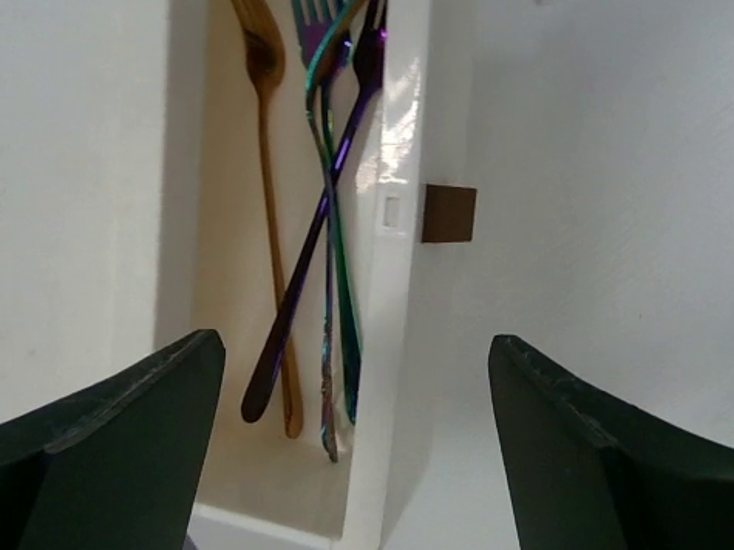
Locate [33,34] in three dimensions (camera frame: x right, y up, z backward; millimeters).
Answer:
(-118, 85, -213)

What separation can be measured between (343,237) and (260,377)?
71 millimetres

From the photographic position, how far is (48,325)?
22.5 centimetres

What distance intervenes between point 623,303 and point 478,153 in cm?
13.4

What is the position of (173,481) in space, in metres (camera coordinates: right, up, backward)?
(-0.038, -0.041, -0.119)

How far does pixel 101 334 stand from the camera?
0.709ft

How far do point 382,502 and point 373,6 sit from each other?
0.606 ft

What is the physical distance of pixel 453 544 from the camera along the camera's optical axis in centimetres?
43.3

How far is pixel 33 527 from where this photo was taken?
0.071 metres

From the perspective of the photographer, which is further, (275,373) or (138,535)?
(275,373)

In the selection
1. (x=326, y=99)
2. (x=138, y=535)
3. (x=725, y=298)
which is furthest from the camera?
(x=725, y=298)

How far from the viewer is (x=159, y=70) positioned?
0.187 meters

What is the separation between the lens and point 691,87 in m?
0.351

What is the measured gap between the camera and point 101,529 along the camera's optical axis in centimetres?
8.9

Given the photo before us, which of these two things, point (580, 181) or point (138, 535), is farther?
point (580, 181)

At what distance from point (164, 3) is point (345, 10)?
0.262 ft

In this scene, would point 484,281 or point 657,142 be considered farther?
point 484,281

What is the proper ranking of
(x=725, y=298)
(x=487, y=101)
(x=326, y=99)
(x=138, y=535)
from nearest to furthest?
(x=138, y=535), (x=326, y=99), (x=725, y=298), (x=487, y=101)

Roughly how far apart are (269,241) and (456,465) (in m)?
0.250

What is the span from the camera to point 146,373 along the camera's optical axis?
112 millimetres

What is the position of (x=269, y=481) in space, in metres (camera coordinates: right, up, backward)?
(-0.039, -0.082, -0.240)

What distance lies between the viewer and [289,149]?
258 millimetres

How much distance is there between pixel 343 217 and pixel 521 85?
19.5cm
